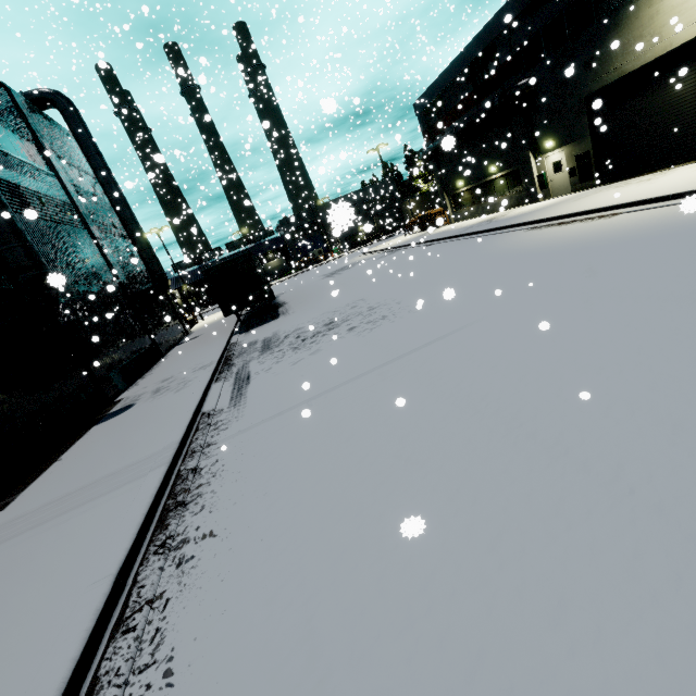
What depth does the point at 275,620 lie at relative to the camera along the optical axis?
2977 mm

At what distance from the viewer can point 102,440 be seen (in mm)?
9148

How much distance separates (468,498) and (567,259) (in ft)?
28.6

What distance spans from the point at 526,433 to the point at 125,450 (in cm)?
804

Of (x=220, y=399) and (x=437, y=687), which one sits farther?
(x=220, y=399)

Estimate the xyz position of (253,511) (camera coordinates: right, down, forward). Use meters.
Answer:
(-1.20, 2.09, 4.45)

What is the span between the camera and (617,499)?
2.83 meters

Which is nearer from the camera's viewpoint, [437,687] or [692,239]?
[437,687]

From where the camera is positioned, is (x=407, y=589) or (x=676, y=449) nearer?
(x=407, y=589)

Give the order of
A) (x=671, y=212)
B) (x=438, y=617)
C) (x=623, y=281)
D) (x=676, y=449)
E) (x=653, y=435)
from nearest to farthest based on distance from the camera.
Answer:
(x=438, y=617), (x=676, y=449), (x=653, y=435), (x=623, y=281), (x=671, y=212)

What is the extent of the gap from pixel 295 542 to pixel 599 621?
267cm

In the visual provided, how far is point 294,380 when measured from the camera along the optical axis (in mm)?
8695

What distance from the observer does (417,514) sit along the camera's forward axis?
345 centimetres

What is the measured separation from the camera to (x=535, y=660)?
83.3 inches

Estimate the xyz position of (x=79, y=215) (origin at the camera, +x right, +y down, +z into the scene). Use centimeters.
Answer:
(-1448, -714, 1880)

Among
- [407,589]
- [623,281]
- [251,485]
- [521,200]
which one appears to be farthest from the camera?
[521,200]

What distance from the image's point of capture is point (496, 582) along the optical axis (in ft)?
8.54

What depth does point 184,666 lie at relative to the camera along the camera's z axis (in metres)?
2.90

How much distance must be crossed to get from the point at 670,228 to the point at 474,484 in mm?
9438

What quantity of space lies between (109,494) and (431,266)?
1474 centimetres

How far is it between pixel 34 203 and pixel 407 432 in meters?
19.1

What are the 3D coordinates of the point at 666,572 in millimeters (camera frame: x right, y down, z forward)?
(2078, 1467, 2273)

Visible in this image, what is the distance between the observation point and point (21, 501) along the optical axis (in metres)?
7.23
